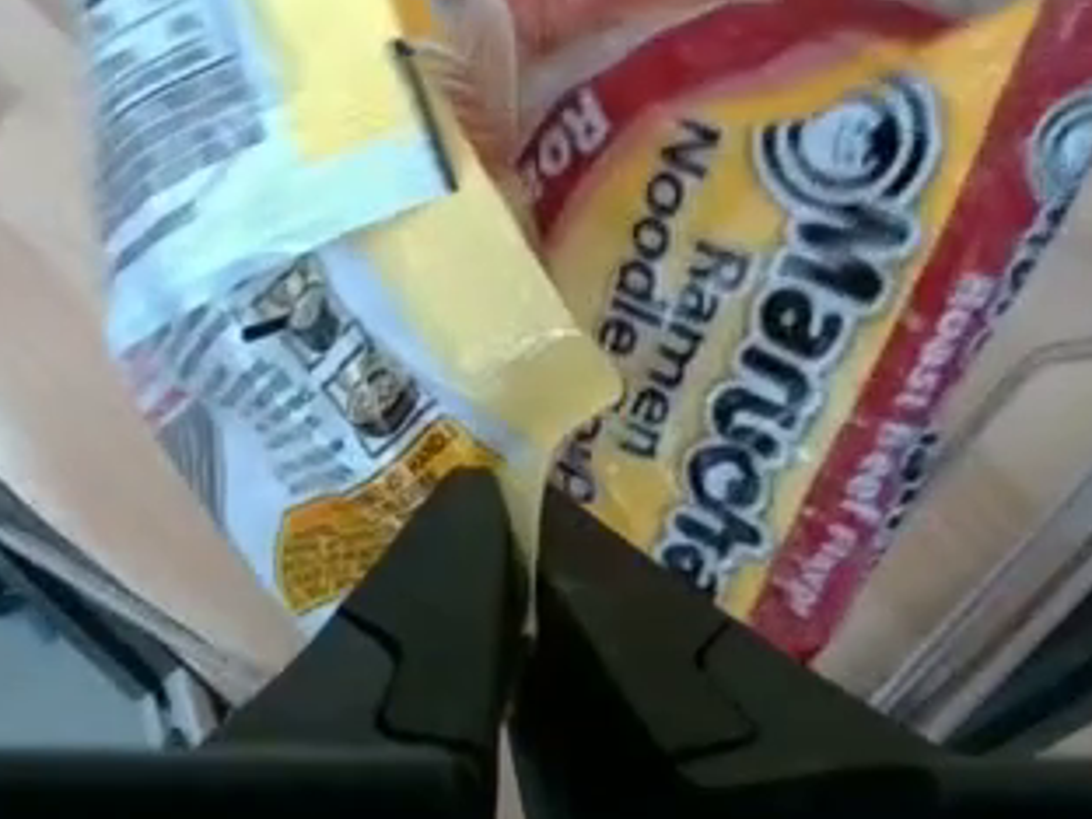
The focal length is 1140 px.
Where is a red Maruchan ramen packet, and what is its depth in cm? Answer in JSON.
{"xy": [803, 152], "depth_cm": 15.3}
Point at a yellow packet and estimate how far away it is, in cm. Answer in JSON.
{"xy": [351, 344], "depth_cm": 11.3}
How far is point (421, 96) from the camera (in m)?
0.11
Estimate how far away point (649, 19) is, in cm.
17.9
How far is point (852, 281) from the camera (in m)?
0.15
